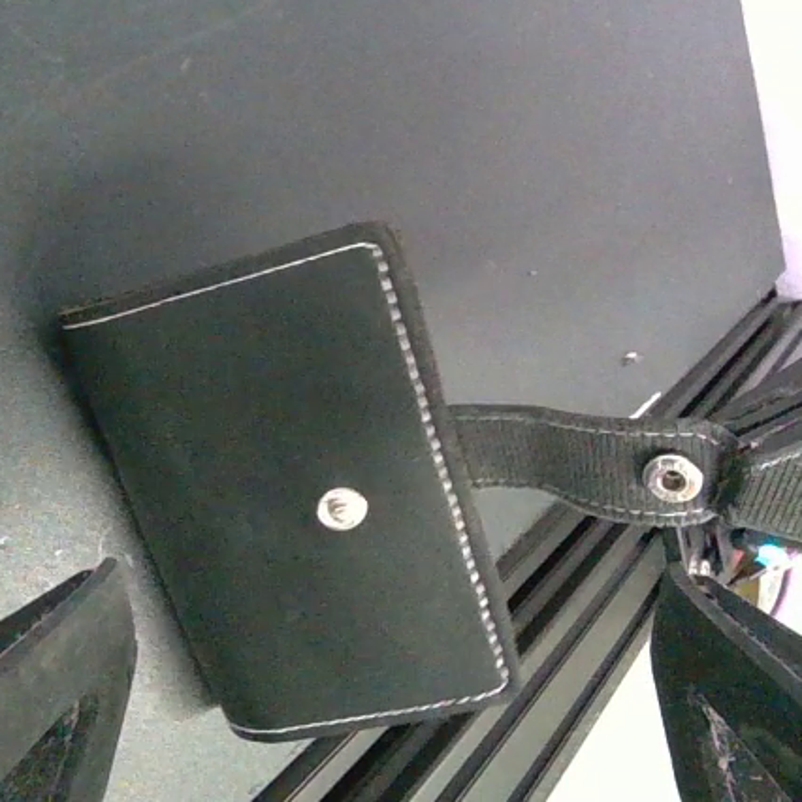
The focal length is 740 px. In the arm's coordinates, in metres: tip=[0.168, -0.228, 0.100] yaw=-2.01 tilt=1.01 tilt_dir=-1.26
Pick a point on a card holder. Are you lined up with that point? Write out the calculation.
Card holder: at (264, 392)
Spot straight below the gripper: (66, 559)
Gap right in the picture ≈ 0.014 m
Gap up in the picture ≈ 0.033 m
Picture right, in the arm's axes = (cos(yaw), sin(yaw)) = (cos(-2.01), sin(-2.01)) = (-0.425, -0.905)
Picture up, in the arm's axes = (-sin(yaw), cos(yaw)) = (0.905, -0.425)
Move = gap right × picture right + gap up × picture up = 0.014 × (-0.425, -0.905) + 0.033 × (0.905, -0.425) = (0.024, -0.027) m
Target = tip + move = (0.168, -0.228) + (0.024, -0.027) = (0.192, -0.255) m
Length of the move = √(0.024² + (-0.027)²) = 0.036 m
Lined up (within 0.02 m)? 0.036 ≥ 0.02, so no
